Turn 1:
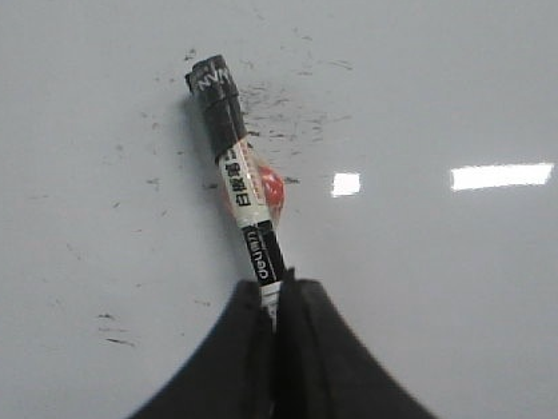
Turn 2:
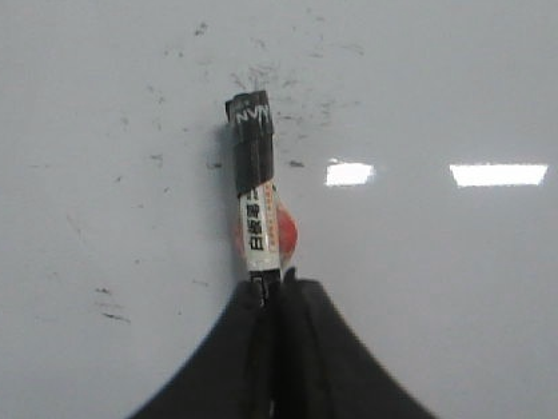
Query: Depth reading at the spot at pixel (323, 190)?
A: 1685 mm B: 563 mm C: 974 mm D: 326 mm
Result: D
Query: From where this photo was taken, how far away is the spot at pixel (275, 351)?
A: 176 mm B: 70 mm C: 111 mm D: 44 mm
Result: C
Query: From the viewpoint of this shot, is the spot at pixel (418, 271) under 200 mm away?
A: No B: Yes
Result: A
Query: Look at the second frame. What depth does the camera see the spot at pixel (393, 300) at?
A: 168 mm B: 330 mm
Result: B
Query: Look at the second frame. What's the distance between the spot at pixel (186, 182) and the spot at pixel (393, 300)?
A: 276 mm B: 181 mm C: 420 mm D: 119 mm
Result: D
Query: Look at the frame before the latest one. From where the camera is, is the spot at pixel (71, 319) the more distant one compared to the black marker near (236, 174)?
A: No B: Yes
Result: B
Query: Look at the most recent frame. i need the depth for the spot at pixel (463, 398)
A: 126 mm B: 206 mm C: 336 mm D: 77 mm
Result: C
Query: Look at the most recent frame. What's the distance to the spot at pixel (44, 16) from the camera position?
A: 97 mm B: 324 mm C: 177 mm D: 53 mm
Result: B
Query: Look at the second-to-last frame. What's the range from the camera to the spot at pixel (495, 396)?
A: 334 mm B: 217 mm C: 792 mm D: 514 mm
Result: A
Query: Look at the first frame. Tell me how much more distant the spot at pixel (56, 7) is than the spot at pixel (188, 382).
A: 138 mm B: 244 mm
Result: B
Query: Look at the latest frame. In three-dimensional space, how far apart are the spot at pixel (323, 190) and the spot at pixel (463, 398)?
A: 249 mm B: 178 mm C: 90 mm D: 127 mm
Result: D
